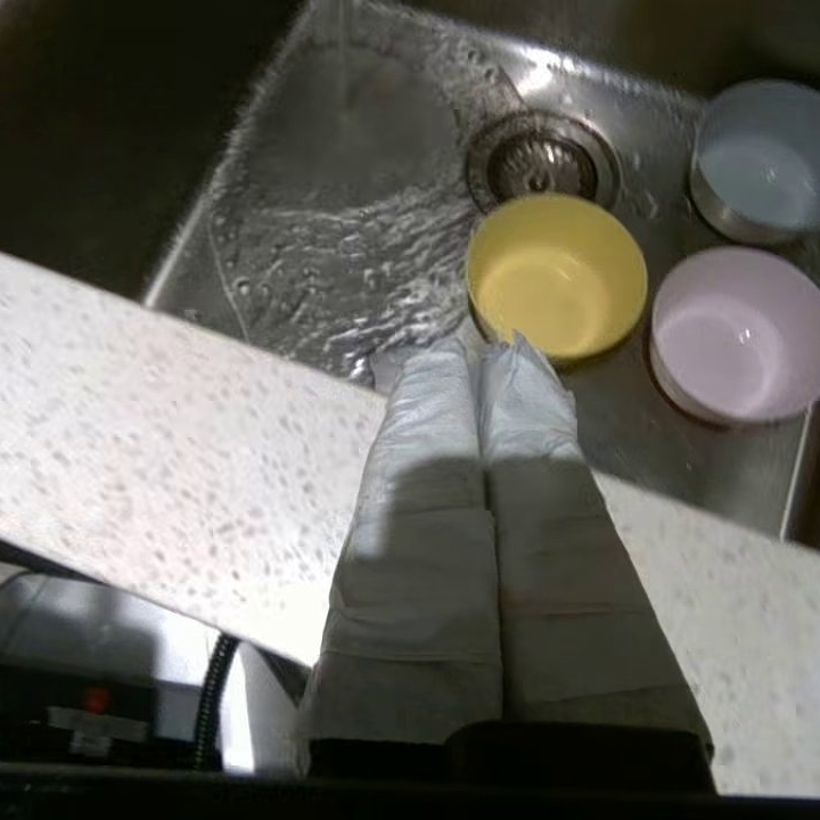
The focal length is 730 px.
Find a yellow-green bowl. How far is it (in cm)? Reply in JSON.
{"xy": [556, 273], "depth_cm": 51.6}
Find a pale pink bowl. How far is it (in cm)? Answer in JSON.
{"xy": [741, 333], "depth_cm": 50.3}
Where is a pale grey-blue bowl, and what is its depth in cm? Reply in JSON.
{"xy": [777, 158], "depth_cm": 53.4}
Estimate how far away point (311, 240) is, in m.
0.536
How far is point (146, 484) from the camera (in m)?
0.259
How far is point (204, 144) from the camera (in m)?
0.532
